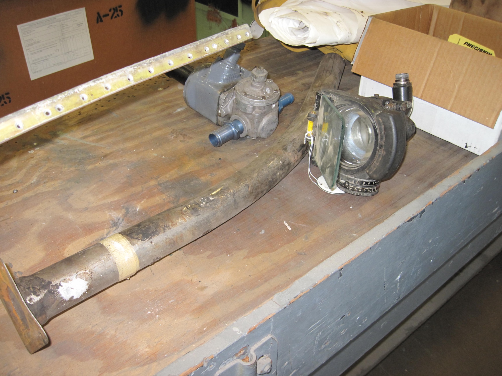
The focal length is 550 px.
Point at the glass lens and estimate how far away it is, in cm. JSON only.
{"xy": [328, 140], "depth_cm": 95.4}
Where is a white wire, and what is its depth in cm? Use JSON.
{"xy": [311, 139], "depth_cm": 105.4}
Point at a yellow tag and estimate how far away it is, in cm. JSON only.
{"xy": [469, 44], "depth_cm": 126.2}
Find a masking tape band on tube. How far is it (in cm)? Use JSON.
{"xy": [122, 255], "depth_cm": 83.4}
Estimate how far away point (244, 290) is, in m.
0.866
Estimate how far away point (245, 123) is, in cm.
111.5
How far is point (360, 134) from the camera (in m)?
0.999
